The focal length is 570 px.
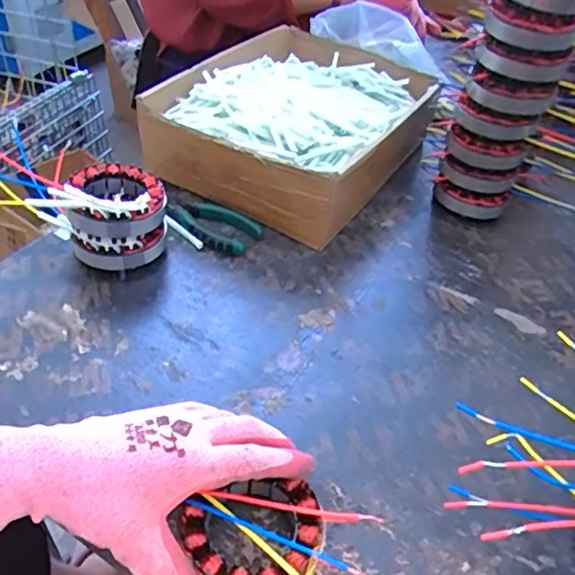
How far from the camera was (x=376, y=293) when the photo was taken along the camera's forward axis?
1.776 ft

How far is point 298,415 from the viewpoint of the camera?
431 millimetres

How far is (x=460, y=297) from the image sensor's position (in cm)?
55.0

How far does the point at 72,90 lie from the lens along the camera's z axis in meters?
1.239

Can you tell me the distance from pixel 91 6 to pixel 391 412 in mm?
1032

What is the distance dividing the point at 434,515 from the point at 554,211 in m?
0.442

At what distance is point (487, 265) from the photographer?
0.595m

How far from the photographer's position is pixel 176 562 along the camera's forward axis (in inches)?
12.10

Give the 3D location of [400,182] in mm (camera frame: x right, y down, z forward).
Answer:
(137, -128, 688)

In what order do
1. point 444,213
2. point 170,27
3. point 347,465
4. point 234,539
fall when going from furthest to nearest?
1. point 170,27
2. point 444,213
3. point 347,465
4. point 234,539

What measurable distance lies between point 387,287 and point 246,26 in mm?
569

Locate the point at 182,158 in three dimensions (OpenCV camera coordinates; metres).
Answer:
(-0.112, -0.138, 0.606)

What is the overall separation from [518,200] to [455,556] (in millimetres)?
461

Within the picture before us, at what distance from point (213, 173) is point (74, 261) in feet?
0.529

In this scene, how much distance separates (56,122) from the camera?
1.241 m

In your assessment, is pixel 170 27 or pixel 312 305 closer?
pixel 312 305

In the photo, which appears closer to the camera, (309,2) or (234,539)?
(234,539)

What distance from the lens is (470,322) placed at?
525mm

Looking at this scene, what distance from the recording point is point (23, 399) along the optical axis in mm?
419

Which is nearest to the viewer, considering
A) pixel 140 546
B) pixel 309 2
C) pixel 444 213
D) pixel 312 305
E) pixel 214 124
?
pixel 140 546

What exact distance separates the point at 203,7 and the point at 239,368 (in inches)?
28.51

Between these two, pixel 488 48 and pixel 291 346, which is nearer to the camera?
pixel 291 346

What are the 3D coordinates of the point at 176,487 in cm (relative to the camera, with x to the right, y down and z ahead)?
(-6.1, 10.9, 31.0)
